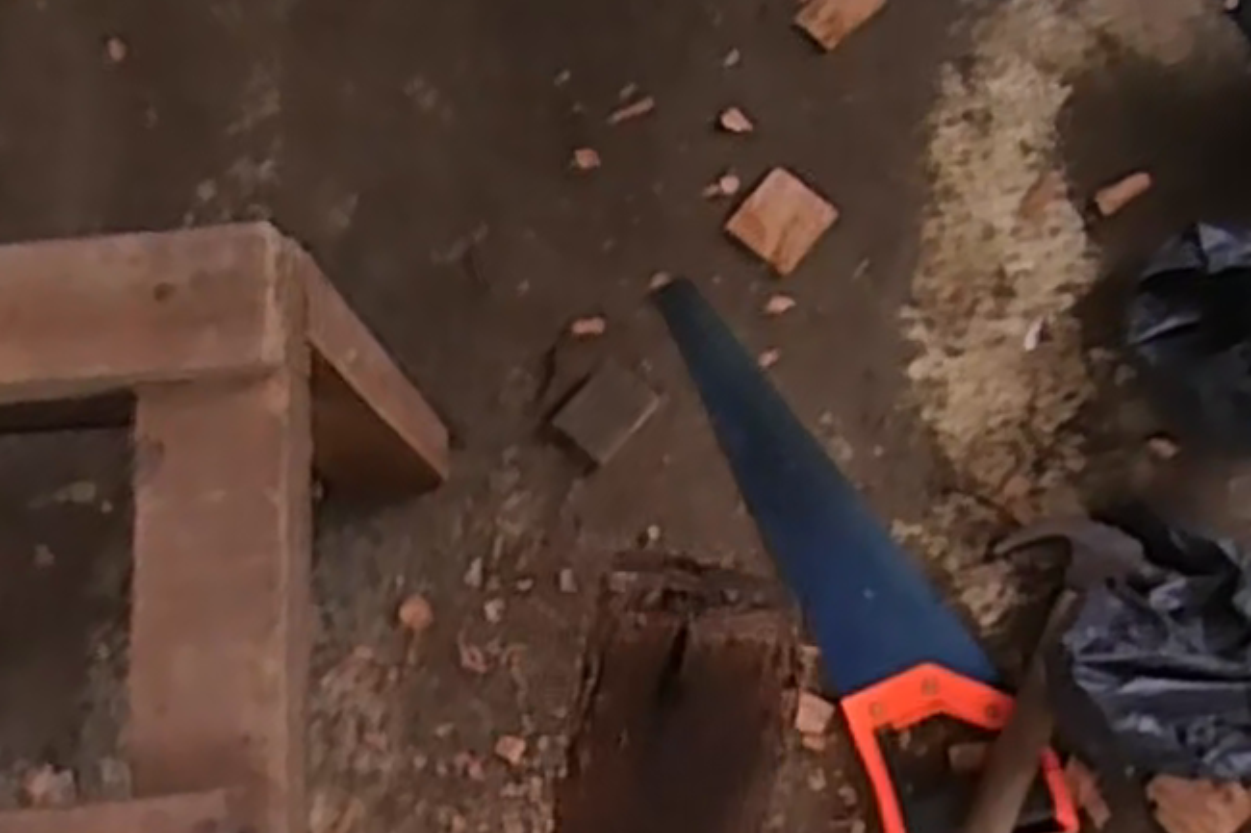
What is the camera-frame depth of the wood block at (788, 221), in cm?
103.7
